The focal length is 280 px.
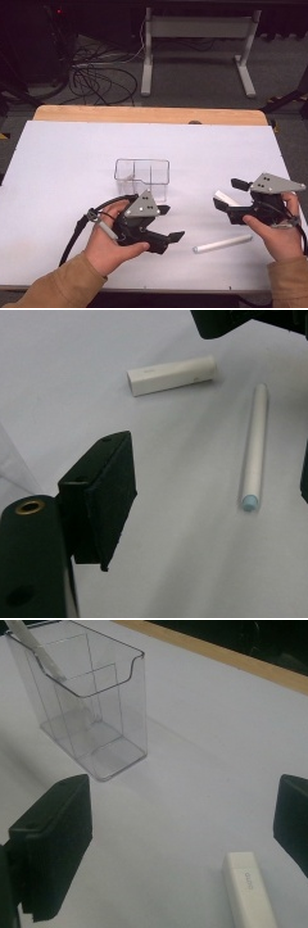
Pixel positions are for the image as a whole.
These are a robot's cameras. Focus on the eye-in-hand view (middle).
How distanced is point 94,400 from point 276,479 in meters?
0.185

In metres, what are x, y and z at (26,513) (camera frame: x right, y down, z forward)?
(-0.032, 0.013, 0.076)

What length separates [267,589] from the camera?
170mm

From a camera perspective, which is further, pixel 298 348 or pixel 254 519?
pixel 298 348

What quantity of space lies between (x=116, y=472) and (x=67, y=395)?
21.7 centimetres

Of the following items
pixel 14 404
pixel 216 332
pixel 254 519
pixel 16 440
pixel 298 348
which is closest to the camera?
pixel 216 332

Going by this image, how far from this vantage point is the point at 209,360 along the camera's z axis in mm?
278

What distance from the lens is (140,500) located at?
8.39 inches

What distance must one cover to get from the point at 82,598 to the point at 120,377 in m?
0.213

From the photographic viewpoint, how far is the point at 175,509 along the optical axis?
0.680 ft

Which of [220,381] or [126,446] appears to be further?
[220,381]

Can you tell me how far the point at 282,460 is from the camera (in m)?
0.231

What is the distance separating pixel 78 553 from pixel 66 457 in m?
0.167

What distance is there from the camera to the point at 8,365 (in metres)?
0.314

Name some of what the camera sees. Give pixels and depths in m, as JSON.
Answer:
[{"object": "silver pen", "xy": [254, 448], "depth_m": 0.228}, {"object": "block", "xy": [171, 373], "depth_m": 0.272}]

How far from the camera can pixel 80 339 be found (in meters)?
0.343

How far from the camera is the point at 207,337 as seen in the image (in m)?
0.165

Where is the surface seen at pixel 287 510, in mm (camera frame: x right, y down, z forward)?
(103, 36, 203)
